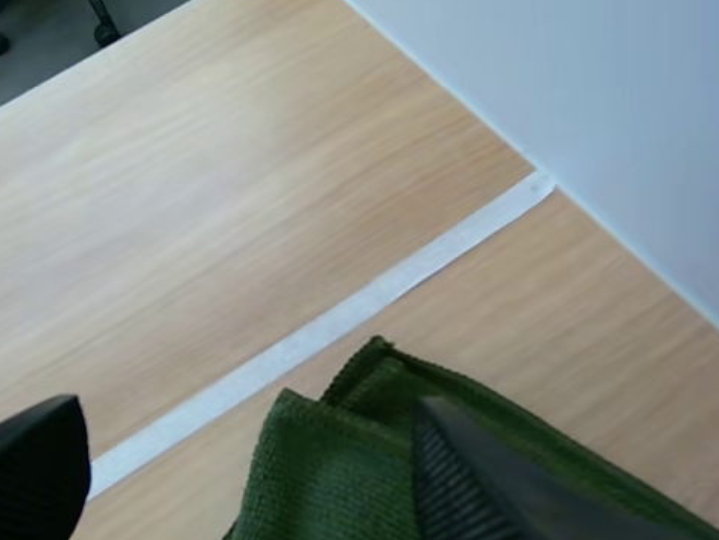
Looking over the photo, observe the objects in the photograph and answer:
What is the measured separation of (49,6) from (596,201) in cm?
192.1

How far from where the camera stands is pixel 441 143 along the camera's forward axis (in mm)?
249

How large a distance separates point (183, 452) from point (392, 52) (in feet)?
0.655

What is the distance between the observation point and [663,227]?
193 millimetres

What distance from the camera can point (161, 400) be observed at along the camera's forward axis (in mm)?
211

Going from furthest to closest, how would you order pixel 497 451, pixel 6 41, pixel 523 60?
pixel 6 41, pixel 523 60, pixel 497 451

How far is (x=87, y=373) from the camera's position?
22.1 cm

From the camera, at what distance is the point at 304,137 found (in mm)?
262

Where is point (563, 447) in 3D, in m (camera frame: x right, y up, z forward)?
(0.061, -0.054, 0.182)

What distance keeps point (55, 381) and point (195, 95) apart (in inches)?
5.95

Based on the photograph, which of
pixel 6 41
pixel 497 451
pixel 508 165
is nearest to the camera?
pixel 497 451

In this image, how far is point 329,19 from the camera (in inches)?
11.77

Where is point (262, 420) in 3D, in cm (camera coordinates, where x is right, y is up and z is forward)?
(-3.4, -5.2, 20.2)

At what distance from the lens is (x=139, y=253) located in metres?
0.245

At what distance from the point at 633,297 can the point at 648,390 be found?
32mm

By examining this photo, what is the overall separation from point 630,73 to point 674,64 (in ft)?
0.052

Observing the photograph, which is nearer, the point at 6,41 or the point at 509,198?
the point at 509,198

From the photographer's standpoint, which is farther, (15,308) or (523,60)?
(15,308)

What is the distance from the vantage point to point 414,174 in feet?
0.798

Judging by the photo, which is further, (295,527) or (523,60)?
(523,60)

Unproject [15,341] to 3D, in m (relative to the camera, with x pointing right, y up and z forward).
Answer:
(-0.142, -0.030, 0.233)

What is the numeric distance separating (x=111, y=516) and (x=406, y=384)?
0.357ft

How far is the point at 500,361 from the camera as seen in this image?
20.0 cm
